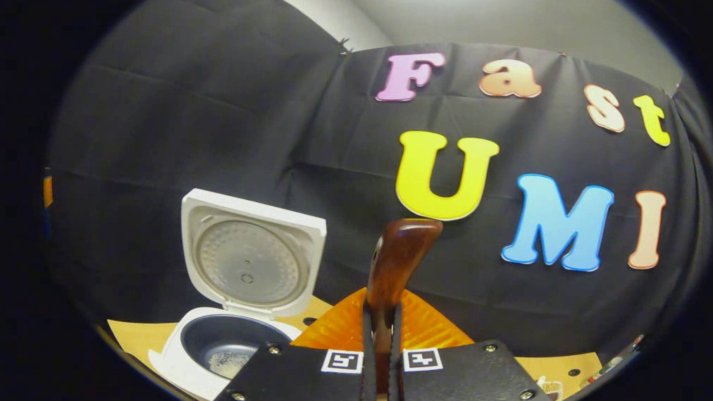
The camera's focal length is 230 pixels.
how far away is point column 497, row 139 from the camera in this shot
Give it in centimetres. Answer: 61.7 centimetres.
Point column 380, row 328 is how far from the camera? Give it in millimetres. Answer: 101 millimetres, roughly.
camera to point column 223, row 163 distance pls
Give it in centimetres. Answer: Estimated at 93.6 centimetres.
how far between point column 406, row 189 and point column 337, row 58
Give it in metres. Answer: 0.952 metres
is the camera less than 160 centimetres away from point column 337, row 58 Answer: yes
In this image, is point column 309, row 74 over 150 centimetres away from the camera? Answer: no
